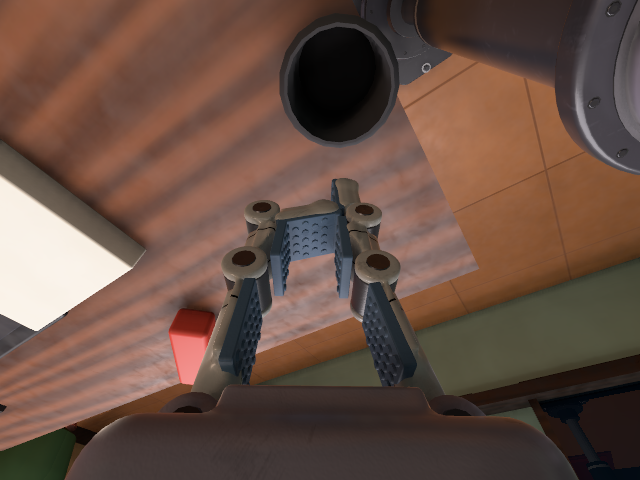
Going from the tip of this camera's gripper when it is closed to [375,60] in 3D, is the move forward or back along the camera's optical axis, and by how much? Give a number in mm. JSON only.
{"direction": "forward", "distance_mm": 110}

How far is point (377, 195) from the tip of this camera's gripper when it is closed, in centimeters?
22.0

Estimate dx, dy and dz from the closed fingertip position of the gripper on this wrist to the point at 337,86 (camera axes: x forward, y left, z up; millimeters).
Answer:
(126, -15, 128)

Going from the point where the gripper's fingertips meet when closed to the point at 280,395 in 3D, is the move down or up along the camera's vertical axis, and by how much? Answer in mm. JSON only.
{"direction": "down", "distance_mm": 40}

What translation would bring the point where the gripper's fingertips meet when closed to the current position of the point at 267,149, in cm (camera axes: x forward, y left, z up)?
(17.5, 5.7, 8.6)

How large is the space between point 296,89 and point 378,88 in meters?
0.066

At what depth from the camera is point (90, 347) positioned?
568 mm

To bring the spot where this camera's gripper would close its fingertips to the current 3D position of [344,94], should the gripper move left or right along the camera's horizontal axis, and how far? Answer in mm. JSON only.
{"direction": "right", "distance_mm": 22}

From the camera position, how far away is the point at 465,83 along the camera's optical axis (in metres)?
0.942

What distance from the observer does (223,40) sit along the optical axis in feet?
0.839

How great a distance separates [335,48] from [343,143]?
99 mm

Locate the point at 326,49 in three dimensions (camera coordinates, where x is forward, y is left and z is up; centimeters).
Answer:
(24.9, -0.6, 16.2)

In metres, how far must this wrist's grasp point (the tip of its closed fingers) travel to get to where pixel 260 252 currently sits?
0.048

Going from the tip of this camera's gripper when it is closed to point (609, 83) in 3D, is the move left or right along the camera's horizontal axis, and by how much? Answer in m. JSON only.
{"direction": "right", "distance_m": 0.142}

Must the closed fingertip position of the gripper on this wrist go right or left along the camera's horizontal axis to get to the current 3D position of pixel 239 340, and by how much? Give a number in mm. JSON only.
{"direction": "left", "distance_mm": 21}

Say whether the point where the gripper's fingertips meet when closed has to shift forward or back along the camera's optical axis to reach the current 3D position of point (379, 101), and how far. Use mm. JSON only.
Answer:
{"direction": "forward", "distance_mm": 79}

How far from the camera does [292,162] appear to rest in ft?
1.059

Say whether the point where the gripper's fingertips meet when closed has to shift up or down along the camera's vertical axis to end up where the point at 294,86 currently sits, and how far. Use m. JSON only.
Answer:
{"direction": "up", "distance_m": 0.107}

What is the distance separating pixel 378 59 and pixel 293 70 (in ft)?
0.225

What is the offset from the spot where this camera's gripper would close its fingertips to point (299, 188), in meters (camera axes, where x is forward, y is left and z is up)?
(0.203, 0.025, 0.049)
